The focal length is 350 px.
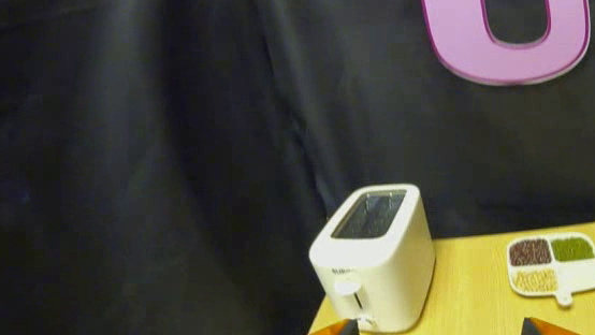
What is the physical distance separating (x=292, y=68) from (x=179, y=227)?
0.36 metres

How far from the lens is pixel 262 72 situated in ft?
2.00

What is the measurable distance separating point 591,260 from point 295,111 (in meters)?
0.60

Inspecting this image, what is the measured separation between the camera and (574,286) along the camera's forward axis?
0.34 meters

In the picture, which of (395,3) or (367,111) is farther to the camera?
(367,111)

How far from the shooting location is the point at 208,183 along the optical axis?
479 mm

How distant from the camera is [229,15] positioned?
0.54 meters

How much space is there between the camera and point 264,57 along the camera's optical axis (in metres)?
0.62

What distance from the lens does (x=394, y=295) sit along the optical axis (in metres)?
0.40

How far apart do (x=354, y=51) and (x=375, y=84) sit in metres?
0.07

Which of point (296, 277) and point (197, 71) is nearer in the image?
point (197, 71)

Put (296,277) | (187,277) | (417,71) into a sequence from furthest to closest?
1. (296,277)
2. (417,71)
3. (187,277)

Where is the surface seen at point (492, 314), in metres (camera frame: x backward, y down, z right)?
(-0.390, 0.245, 0.259)

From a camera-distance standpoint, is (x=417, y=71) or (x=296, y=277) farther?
(x=296, y=277)

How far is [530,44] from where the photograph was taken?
1.293ft

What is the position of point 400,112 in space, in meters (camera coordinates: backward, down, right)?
(-0.553, -0.107, 0.169)

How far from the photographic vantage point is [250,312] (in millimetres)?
494

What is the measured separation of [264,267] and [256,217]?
93mm

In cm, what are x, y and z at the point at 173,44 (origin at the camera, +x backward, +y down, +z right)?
(-44.1, -18.7, -19.2)

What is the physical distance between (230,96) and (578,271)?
63.0 centimetres

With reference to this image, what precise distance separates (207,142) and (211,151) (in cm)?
1.6

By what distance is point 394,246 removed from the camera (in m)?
0.40

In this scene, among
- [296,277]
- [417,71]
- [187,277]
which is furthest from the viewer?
[296,277]
